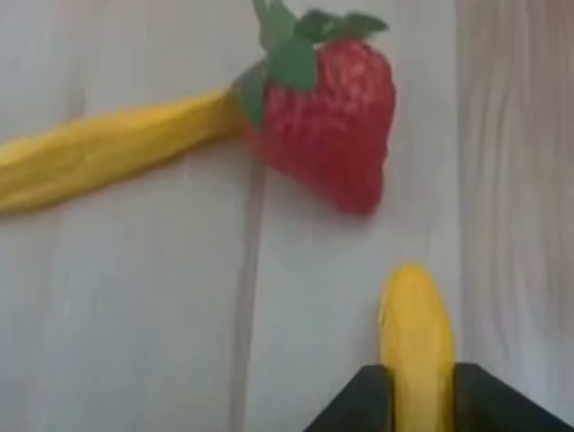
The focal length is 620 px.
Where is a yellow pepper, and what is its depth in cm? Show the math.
Pixel: (48, 166)
Edge pixels: (84, 118), (106, 185)
Apparent span = sqrt((106 - 84)^2 + (185 - 118)^2) = 71 px
Actual span: about 1.4 cm
Distance = focal length * actual span / apparent span = 620 * 1.4 / 71 = 12.2 cm
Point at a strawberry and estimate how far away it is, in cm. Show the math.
Pixel: (314, 94)
Edge pixels: (250, 69), (395, 90)
Apparent span = sqrt((395 - 250)^2 + (90 - 69)^2) = 147 px
Actual span: about 2.8 cm
Distance = focal length * actual span / apparent span = 620 * 2.8 / 147 = 11.8 cm
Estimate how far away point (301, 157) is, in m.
0.123
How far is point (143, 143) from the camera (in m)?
0.132
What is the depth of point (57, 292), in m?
0.129
